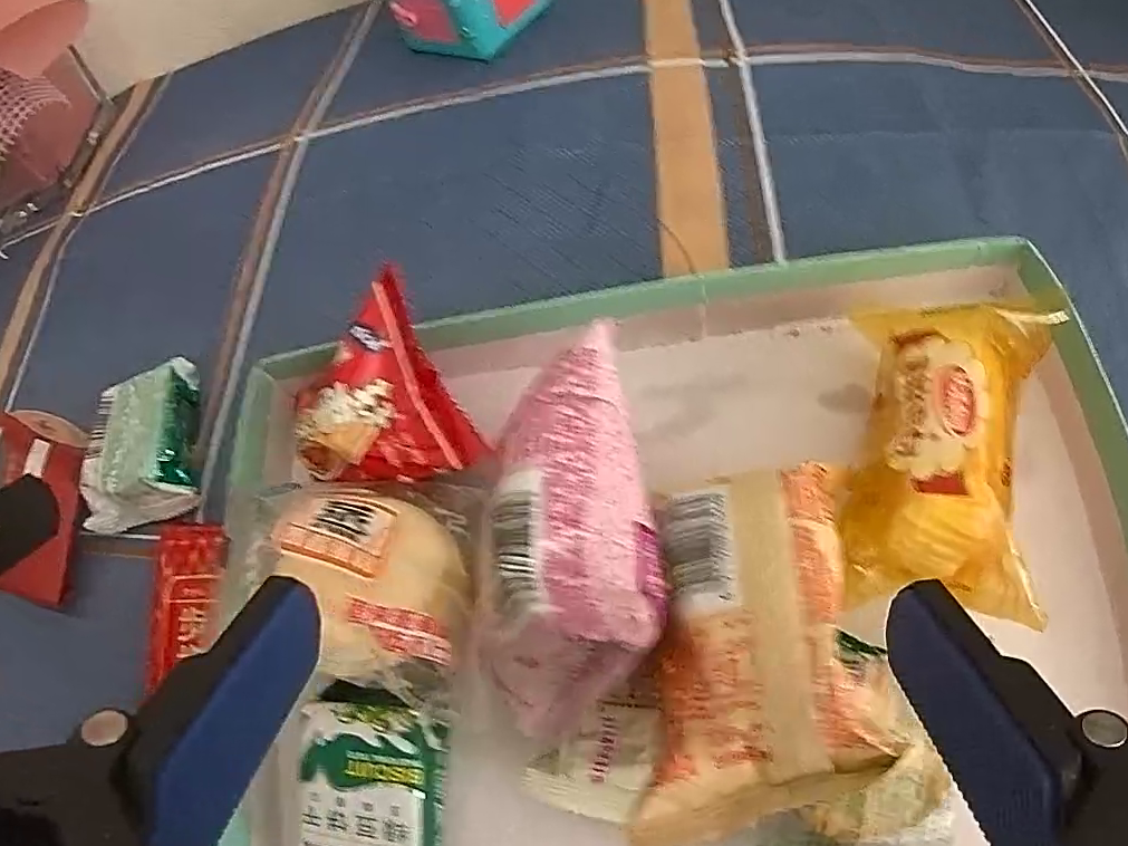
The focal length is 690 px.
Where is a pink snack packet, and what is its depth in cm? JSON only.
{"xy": [575, 578], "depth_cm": 14.2}
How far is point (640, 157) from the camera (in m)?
0.292
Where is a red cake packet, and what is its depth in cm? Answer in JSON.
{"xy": [376, 417], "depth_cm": 19.8}
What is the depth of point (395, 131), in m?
0.334
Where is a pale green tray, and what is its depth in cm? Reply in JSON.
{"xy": [630, 301], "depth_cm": 22.8}
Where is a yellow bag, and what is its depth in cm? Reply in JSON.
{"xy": [928, 502], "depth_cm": 15.3}
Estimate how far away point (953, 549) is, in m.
0.151
